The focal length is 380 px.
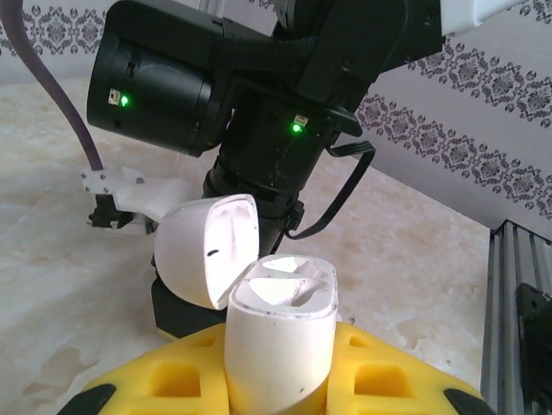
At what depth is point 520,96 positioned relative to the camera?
2.011 ft

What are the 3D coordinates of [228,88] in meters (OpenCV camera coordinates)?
(-0.024, -0.058, 0.185)

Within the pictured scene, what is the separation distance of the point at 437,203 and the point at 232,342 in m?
0.659

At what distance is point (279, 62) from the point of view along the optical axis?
6.65 inches

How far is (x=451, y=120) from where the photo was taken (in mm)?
676

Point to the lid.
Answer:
(206,254)

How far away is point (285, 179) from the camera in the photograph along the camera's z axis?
211mm

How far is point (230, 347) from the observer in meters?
0.067

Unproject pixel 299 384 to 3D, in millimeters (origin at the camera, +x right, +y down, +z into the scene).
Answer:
(4, 30, 63)

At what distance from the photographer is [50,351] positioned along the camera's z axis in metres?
0.257

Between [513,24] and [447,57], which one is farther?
[447,57]

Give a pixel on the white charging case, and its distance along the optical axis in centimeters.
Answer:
[282, 350], 6.2 centimeters

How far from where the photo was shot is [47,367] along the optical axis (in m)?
0.248

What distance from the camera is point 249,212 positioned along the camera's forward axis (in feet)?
0.319

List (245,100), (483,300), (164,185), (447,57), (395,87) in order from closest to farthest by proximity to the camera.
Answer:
(245,100) → (164,185) → (483,300) → (447,57) → (395,87)

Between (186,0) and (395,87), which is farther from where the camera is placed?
(186,0)

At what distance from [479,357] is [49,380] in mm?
382

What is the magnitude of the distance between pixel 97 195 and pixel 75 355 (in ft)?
0.371

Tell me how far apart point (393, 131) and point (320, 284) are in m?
0.712
